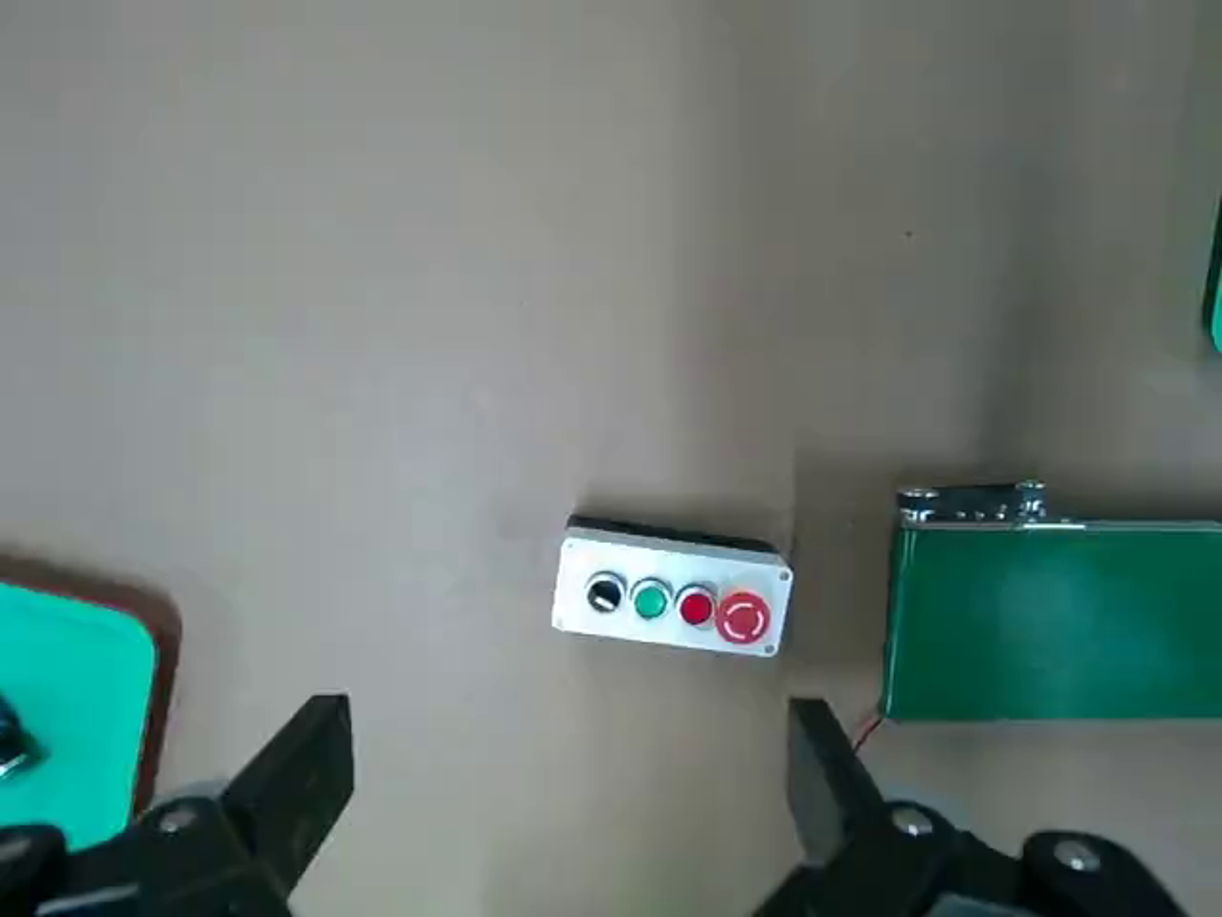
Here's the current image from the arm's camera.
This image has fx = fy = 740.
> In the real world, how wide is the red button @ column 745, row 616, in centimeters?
3.6 cm.
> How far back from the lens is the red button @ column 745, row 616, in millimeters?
523 mm.
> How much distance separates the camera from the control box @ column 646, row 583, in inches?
21.0 in.
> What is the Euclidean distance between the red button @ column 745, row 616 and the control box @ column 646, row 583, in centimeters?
7.4 cm.
